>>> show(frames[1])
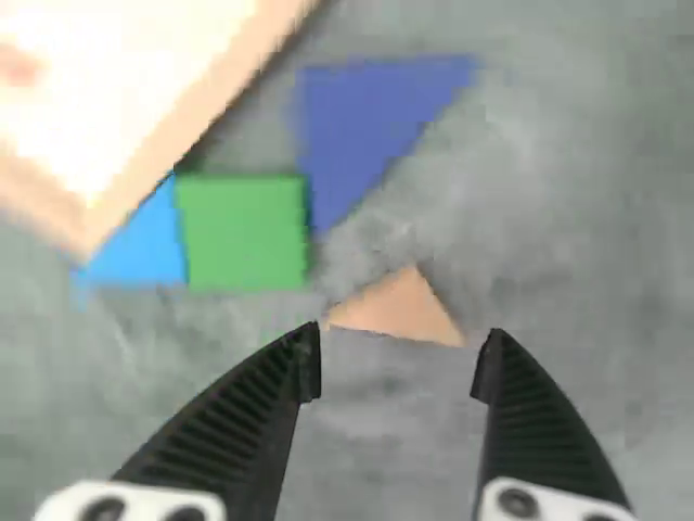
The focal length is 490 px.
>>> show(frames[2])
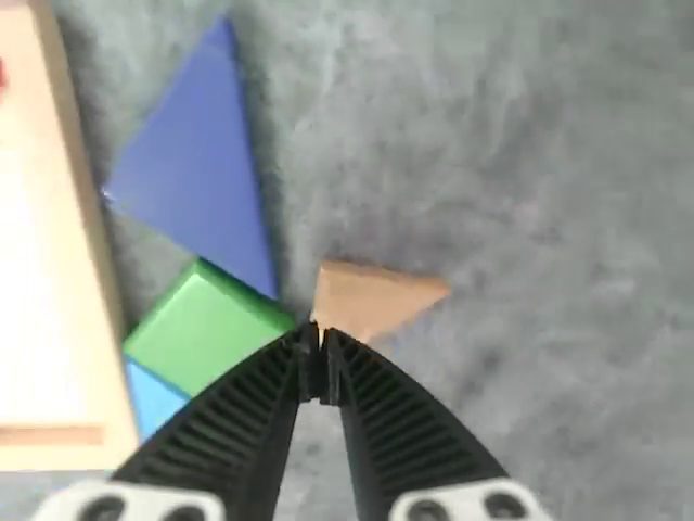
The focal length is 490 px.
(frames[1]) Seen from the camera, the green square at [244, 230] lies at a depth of 5.6 inches.
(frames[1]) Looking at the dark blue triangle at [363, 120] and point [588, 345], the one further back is point [588, 345].
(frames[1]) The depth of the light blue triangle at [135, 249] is 5.6 inches.
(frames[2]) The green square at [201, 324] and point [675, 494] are 6.1 inches apart.
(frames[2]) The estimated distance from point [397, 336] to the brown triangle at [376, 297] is 0.7 inches.
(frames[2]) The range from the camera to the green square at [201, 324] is 5.0 inches.
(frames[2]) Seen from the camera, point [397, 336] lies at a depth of 5.4 inches.
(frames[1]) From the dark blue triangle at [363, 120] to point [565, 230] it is 3.0 inches.
